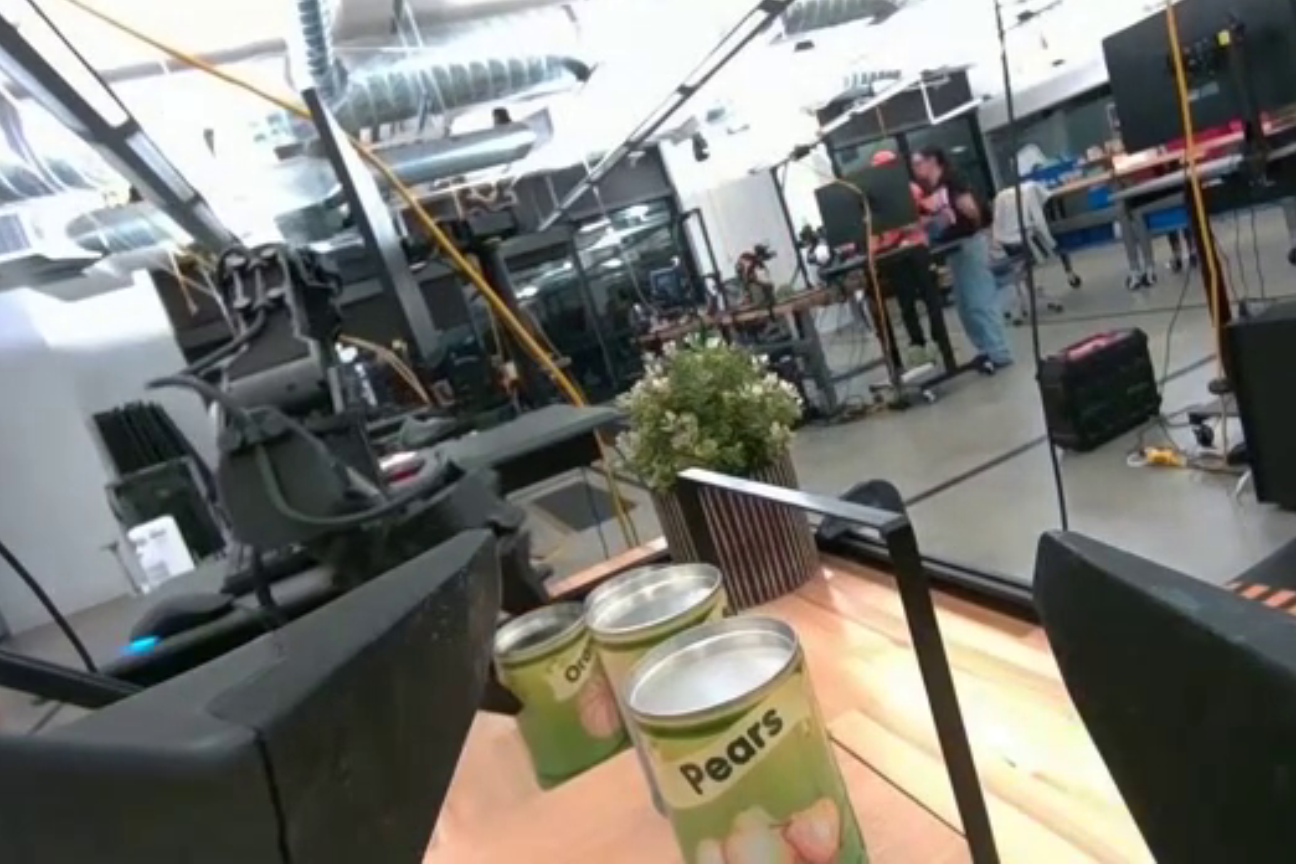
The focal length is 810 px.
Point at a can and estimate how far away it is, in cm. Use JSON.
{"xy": [723, 713], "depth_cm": 26.5}
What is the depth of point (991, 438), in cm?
350.6
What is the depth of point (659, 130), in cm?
502.6
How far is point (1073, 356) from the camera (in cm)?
310.6
